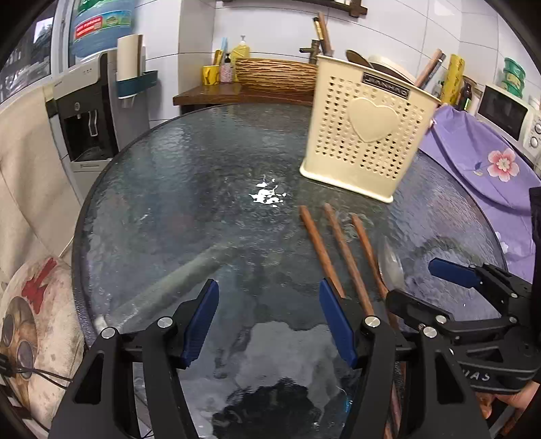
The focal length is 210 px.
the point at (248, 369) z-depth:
0.106 m
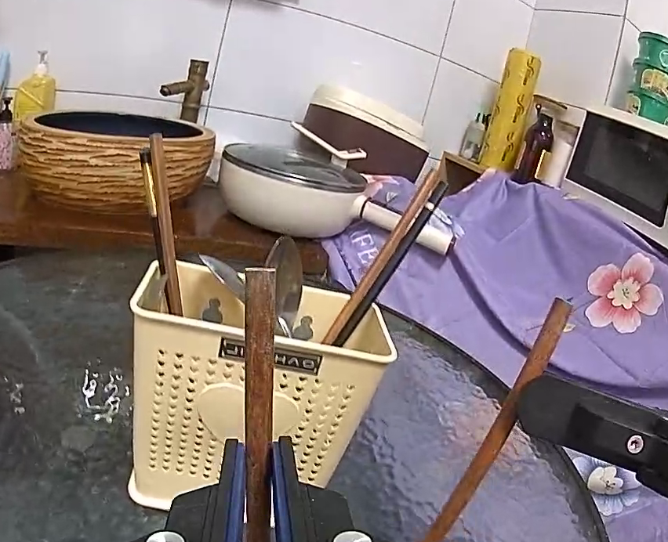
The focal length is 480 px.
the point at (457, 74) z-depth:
1.299 m
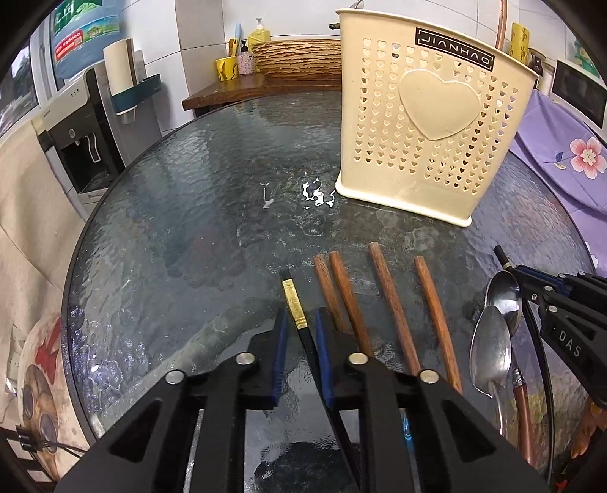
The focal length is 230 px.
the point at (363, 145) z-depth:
0.156 m
